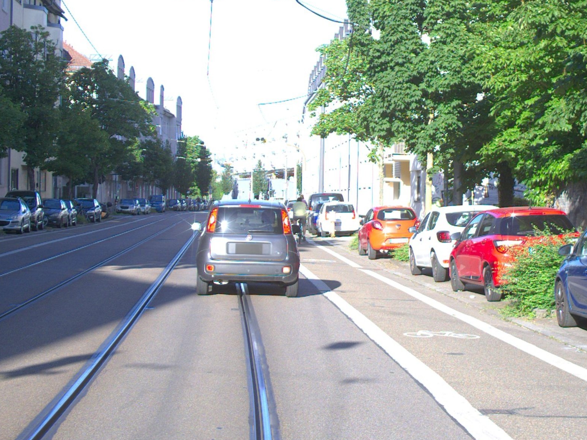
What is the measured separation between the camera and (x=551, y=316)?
17.8m

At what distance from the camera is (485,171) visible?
139 feet

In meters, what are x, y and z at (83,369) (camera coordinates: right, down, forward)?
(-1.83, 1.30, 11.36)

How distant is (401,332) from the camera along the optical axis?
15431 millimetres

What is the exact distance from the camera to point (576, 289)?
640 inches

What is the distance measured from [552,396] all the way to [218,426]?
10.2ft

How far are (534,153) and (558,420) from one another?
87.3ft

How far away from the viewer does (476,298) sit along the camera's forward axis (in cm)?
2155

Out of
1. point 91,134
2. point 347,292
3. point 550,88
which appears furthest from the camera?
point 91,134

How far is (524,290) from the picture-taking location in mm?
18231

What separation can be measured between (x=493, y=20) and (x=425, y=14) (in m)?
6.24

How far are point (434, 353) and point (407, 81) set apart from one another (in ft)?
63.0

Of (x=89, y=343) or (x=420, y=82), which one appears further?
(x=420, y=82)

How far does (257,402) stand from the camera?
32.3ft

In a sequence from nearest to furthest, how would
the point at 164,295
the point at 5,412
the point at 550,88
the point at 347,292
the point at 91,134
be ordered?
the point at 5,412 < the point at 164,295 < the point at 347,292 < the point at 550,88 < the point at 91,134

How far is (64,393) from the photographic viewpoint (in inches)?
399

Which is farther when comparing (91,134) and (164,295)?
(91,134)

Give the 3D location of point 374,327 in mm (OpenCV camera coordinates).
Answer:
(992, 1310, 15808)

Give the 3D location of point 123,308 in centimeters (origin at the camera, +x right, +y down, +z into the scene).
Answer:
(-232, 119, 1767)

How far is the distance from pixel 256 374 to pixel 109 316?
17.5ft

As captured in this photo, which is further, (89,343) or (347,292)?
(347,292)

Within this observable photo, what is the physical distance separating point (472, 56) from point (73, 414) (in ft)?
77.4

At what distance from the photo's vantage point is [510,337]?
1524 centimetres
